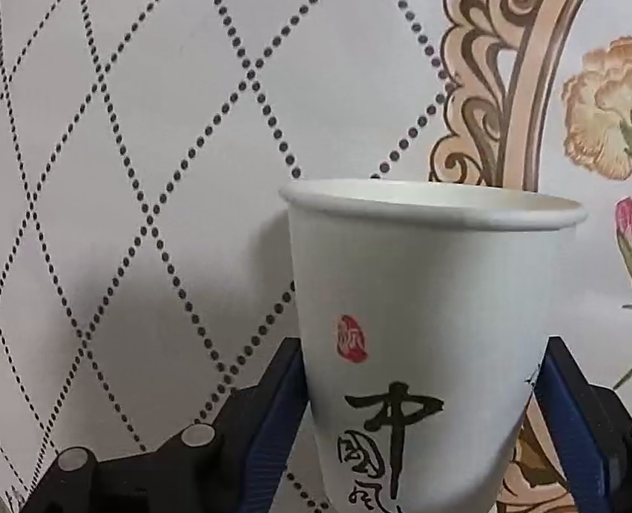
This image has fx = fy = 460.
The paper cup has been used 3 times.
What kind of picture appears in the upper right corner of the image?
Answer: It is a printed flower with peach-coloured, ruffled petals.
The white cup at pixel column 427, row 361 and point column 482, row 59: how much farther off is the second one? (in millimeters) Roughly is fine. Just the number.
Answer: 52
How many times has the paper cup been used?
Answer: The paper cup has been used 3 times.
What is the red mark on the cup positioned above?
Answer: The red mark is above the large black Chinese characters printed on the cup.
Quick check: how far is the point at pixel column 210, row 138 from point column 328, row 15? (in millimeters) Roughly is fine. Just the number.
Answer: 59
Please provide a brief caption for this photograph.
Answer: A gripper holds a white paper cup with Chinese characters in front of a patterned surface.
